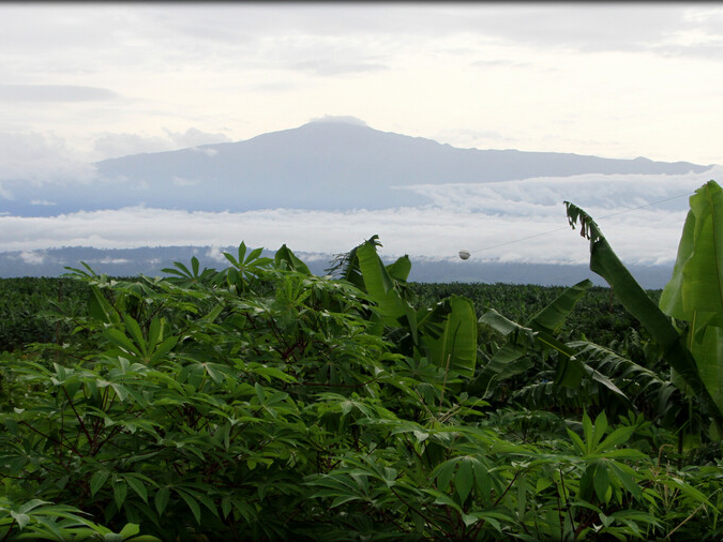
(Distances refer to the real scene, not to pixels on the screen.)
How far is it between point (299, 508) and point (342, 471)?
1.83 feet

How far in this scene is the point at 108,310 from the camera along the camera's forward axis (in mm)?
4672

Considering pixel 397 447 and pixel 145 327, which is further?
pixel 145 327

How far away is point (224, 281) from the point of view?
431cm

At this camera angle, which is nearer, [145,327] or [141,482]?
[141,482]

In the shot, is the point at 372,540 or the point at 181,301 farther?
the point at 181,301

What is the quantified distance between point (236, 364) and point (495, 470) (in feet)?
3.96

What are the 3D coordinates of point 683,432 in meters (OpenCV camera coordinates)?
(3.46, 1.73, 7.26)

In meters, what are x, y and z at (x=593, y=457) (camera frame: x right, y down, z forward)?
(0.92, 0.74, 2.65)

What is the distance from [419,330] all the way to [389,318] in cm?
70

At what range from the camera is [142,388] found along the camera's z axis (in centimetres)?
259

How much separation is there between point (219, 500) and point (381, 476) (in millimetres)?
889

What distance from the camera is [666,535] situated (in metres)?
3.42

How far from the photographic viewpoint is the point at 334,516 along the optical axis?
9.65 feet

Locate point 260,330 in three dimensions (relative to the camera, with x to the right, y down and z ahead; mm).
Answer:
(-572, 338, 3765)

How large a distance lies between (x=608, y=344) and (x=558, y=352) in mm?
2530

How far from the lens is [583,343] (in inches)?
303

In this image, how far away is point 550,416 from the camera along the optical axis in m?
5.25

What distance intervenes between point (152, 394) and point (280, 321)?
1.00m

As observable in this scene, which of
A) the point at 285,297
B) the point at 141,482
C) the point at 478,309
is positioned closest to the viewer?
the point at 141,482

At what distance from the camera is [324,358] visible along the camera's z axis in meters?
3.48

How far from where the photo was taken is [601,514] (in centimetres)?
271

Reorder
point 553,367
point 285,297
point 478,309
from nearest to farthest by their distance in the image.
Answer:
point 285,297, point 553,367, point 478,309
